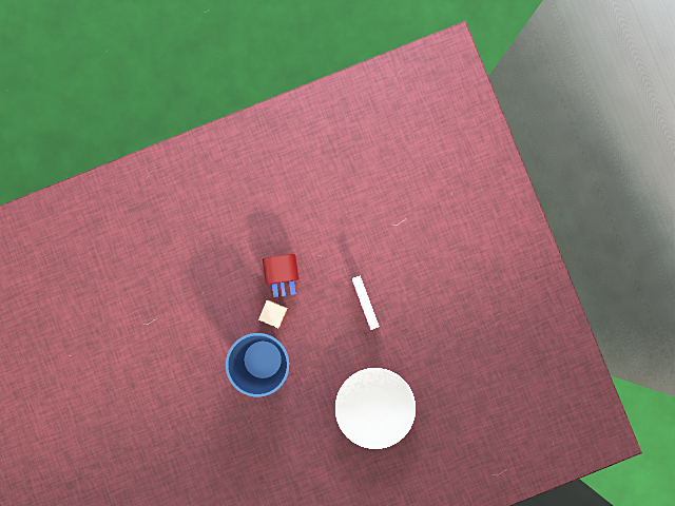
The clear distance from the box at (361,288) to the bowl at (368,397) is 1.9 inches.
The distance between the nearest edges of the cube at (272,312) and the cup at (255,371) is 0.6 inches.
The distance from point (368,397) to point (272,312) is 6.5 inches.
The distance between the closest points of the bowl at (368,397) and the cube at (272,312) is 4.2 inches.
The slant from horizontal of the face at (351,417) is 38 deg.
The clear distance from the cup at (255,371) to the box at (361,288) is 4.3 inches.
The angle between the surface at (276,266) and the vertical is 88 deg.
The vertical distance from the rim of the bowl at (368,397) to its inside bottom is 1.5 inches.
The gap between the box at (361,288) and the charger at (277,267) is 2.6 inches.
